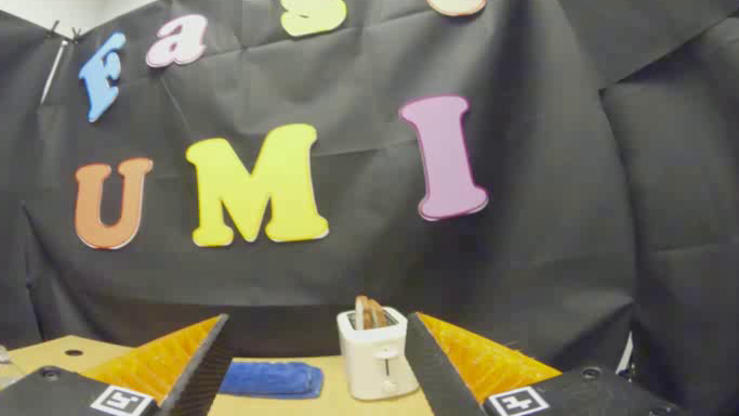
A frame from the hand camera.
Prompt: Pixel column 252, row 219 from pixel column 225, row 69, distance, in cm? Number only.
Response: 51.6

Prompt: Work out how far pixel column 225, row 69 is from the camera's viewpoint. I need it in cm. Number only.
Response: 88.4

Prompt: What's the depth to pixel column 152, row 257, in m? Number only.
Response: 0.787

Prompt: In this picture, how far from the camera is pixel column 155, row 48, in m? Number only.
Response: 0.929

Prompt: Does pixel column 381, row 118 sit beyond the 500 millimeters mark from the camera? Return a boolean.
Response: True

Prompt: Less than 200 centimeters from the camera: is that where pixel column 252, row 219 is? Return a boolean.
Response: True

